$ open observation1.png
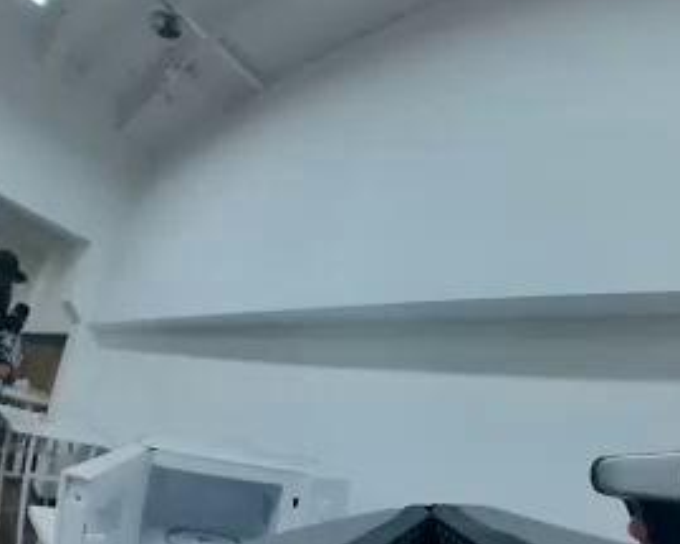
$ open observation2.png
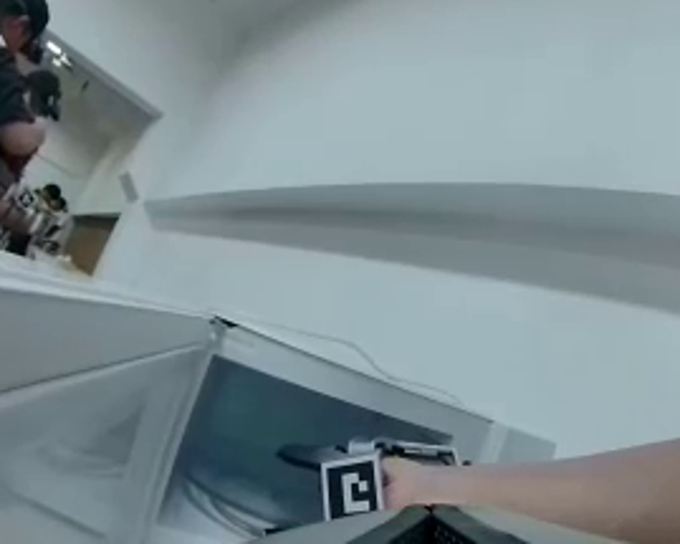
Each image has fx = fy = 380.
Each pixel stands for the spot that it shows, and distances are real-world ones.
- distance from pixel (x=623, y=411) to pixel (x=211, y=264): 175.4 centimeters
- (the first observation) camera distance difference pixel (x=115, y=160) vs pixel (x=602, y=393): 259.8 centimeters
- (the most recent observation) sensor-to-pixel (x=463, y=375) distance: 78.4 centimeters
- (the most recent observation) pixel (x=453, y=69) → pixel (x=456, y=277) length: 63.4 centimeters
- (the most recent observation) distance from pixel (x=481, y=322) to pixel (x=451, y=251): 22.5 centimeters
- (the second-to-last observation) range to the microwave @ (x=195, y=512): 86.6 centimeters
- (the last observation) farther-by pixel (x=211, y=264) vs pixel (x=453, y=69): 80.6 centimeters
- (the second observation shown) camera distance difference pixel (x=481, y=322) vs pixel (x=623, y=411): 27.9 centimeters
